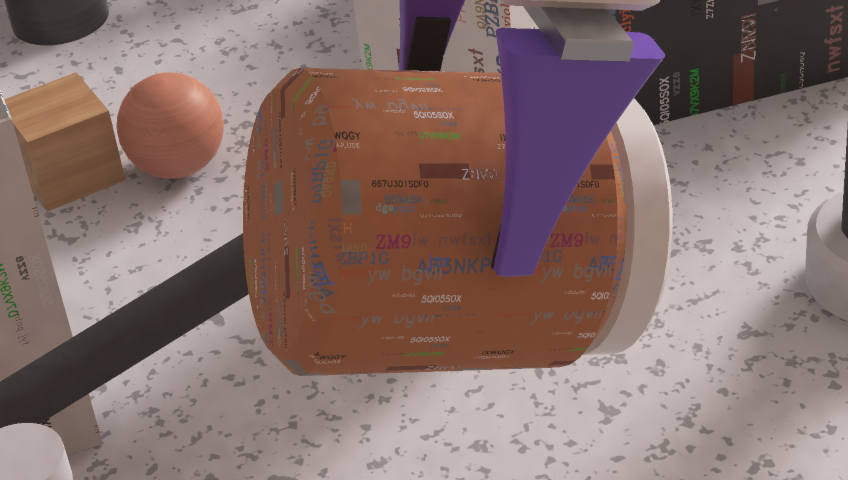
[INFO] the ball at x=170, y=125 depth (from camera): 38.2 inches
[INFO] the jar at x=421, y=228 depth (from camera): 19.9 inches
[INFO] the surface at x=68, y=13 depth (from camera): 44.0 inches
[INFO] the block at x=65, y=141 depth (from camera): 38.6 inches
[INFO] the surface at x=718, y=13 depth (from camera): 38.4 inches
